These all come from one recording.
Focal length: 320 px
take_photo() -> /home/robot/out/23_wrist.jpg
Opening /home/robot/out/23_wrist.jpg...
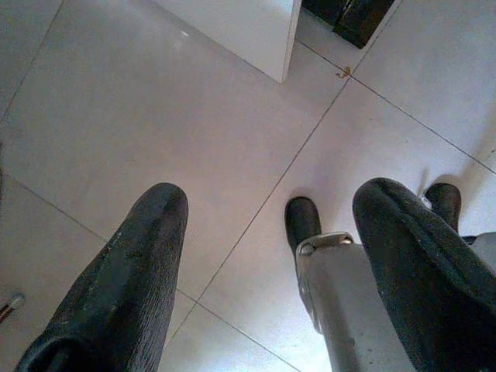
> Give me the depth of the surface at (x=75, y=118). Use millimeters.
646
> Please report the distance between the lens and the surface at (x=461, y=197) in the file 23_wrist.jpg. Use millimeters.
607
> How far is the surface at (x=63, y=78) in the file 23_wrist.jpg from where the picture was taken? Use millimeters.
645
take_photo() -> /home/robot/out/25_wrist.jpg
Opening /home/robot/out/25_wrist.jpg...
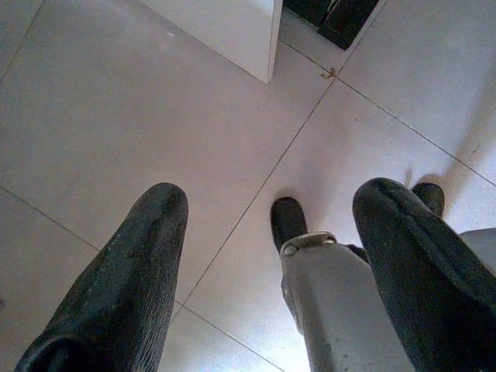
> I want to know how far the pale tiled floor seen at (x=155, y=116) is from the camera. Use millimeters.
619
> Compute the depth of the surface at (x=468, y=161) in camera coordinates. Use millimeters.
611
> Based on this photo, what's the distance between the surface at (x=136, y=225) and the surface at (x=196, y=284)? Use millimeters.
605
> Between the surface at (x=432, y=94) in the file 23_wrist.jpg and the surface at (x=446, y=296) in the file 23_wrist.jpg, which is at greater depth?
surface at (x=432, y=94) in the file 23_wrist.jpg
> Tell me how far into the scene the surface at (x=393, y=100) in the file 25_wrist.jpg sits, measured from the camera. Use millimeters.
603
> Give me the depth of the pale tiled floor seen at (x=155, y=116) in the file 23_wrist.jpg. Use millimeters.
629
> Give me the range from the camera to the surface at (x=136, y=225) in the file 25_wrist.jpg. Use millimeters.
75
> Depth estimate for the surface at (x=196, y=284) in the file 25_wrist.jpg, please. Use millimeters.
642
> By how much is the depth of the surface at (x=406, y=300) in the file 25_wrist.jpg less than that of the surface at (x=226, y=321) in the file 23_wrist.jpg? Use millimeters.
582
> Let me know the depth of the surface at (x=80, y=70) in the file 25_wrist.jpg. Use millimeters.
623
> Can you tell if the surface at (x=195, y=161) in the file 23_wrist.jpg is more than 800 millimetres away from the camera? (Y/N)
N
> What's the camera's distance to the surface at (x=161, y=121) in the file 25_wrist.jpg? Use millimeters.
619
